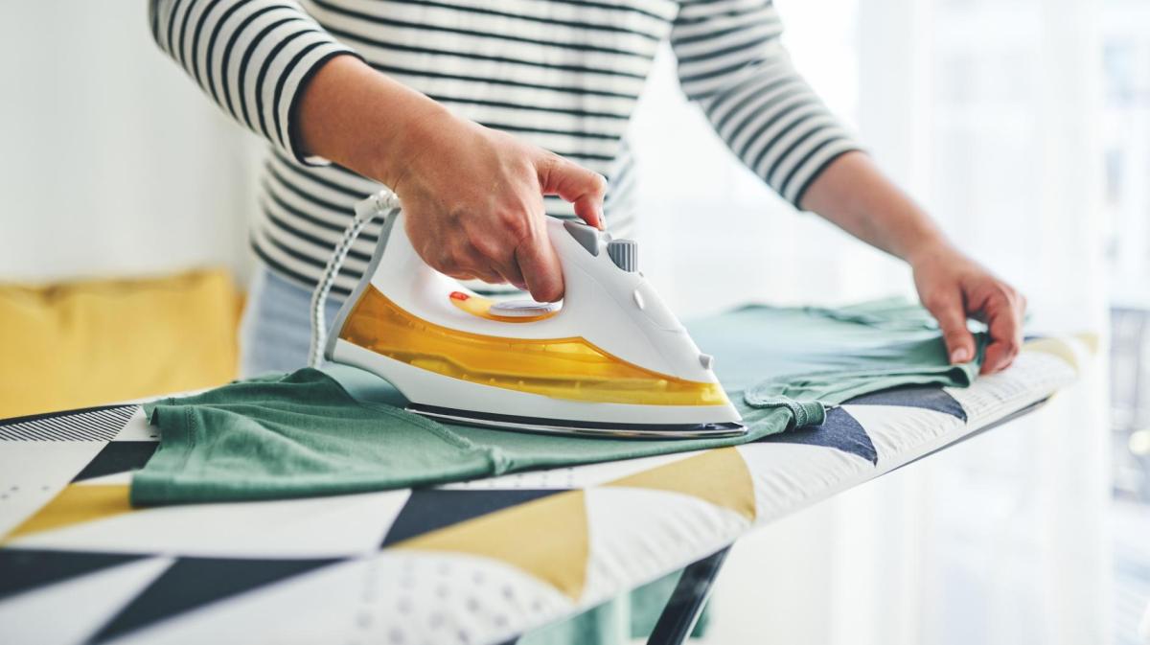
In the real scene, the folded shirt fabric at (425,450) and the iron soleplate at (580,425) are separated by 106 millimeters, point to point.
The camera is separated from the folded shirt fabric at (425,450) by 653 millimeters.
Between the steam iron at (525,343) and the point at (798,475), the greater distance from the camera belongs to the steam iron at (525,343).
The segment joining the steam iron at (525,343) and the white cord at (337,263) has a length of 185 millimeters.
The scene depth at the point at (632,424) is 706 millimeters.
The camera's distance to the white cord at (337,263) comes out to 849 millimeters.
